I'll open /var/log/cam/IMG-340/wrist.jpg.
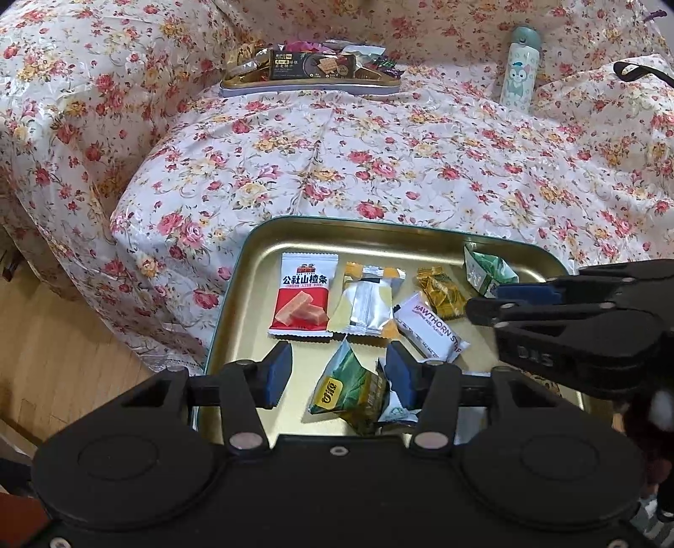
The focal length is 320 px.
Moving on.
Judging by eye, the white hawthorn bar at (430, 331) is 235 millimetres from the camera.
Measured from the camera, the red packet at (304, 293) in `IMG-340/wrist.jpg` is 248 millimetres away.
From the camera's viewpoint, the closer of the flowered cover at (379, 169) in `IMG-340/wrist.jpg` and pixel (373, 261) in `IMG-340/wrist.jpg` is pixel (373, 261) in `IMG-340/wrist.jpg`.
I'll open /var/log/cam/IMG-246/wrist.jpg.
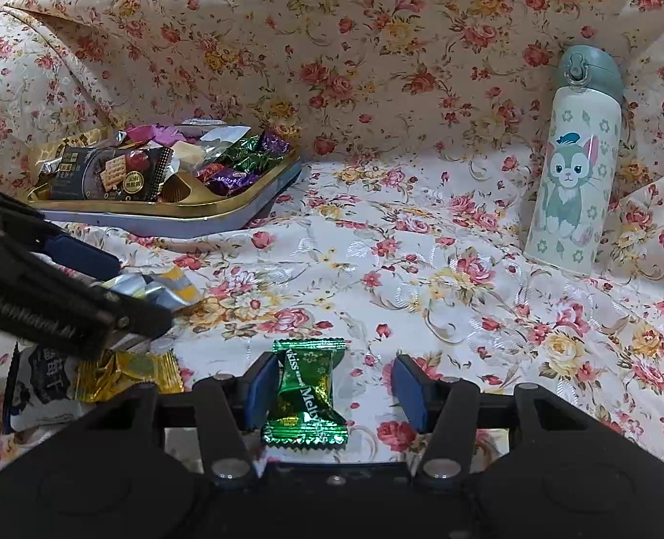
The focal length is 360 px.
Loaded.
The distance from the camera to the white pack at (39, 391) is 114 millimetres.
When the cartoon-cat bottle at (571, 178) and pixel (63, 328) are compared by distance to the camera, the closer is pixel (63, 328).
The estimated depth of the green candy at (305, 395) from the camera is 128 millimetres.
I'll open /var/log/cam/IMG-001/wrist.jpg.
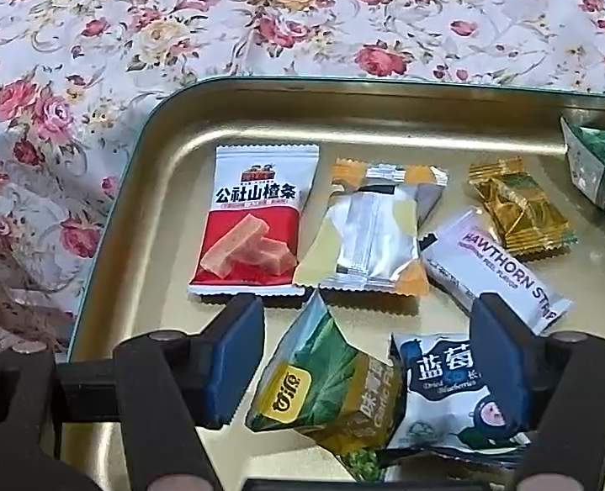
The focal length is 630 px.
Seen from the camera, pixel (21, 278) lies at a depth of 407 millimetres.
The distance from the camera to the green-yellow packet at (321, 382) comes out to 202 millimetres.
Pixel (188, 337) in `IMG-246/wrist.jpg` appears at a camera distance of 180 millimetres.
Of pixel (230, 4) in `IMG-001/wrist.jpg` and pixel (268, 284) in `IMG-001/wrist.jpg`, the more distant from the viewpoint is pixel (230, 4) in `IMG-001/wrist.jpg`.
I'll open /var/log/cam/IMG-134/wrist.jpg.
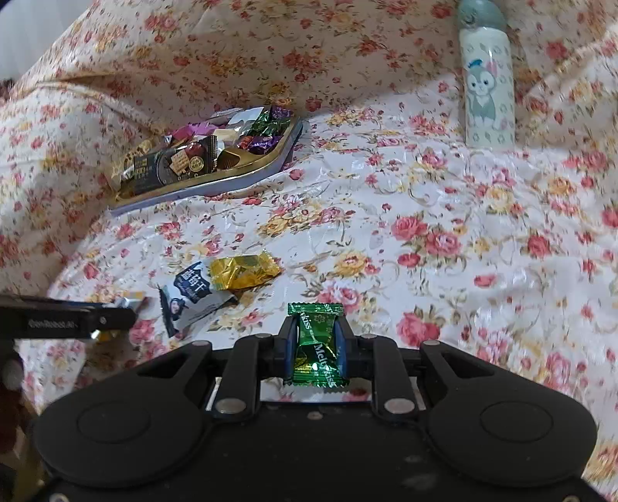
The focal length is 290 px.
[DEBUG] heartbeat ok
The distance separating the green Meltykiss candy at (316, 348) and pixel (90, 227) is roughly 478 millimetres.
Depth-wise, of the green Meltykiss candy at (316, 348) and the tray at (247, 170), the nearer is the green Meltykiss candy.
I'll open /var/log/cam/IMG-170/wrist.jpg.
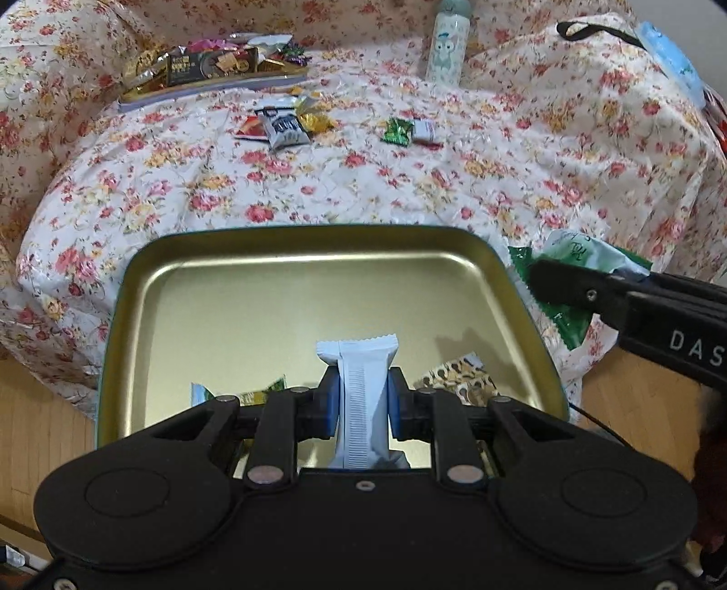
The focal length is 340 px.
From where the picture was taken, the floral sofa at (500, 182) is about 373 millimetres away.
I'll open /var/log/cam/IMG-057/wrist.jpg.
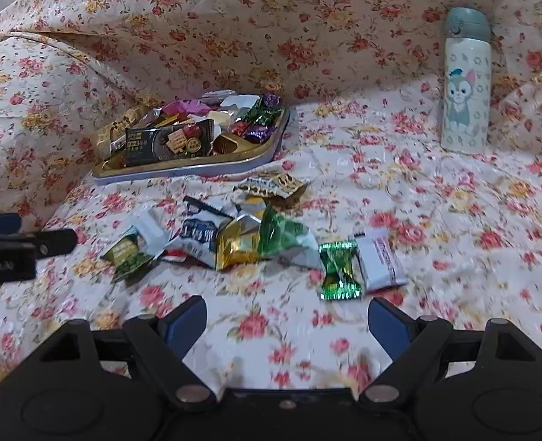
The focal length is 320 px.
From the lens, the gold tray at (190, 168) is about 402 millimetres away.
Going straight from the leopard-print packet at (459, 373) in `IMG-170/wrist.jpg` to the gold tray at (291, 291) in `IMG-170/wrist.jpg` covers 143 millimetres.
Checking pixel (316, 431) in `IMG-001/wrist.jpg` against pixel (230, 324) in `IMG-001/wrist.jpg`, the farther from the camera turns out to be pixel (316, 431) in `IMG-001/wrist.jpg`.
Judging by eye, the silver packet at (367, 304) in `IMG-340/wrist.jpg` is 241 millimetres from the camera.
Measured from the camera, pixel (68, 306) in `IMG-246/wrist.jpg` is 105 millimetres away.
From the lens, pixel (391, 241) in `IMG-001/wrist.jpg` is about 252 millimetres away.
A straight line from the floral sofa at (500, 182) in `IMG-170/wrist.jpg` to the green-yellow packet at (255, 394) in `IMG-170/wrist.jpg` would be 352 millimetres long.
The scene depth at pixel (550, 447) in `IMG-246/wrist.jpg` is 54 millimetres.
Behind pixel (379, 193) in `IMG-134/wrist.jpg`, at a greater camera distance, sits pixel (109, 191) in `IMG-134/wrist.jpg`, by 161 millimetres.
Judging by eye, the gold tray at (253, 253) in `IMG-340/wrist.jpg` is 269 millimetres from the camera.
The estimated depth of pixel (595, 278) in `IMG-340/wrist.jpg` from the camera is 145 millimetres.
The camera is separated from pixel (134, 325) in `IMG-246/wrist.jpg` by 151 millimetres.
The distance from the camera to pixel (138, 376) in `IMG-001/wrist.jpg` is 92 millimetres.
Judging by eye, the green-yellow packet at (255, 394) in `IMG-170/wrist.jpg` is 200 millimetres from the camera.
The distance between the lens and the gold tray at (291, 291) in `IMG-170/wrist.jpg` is 264 millimetres.
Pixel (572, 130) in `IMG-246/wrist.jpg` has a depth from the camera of 219 millimetres.
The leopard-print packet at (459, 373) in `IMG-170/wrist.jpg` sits 230 millimetres from the camera.
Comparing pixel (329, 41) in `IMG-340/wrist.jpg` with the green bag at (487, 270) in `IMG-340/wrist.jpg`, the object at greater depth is pixel (329, 41) in `IMG-340/wrist.jpg`.
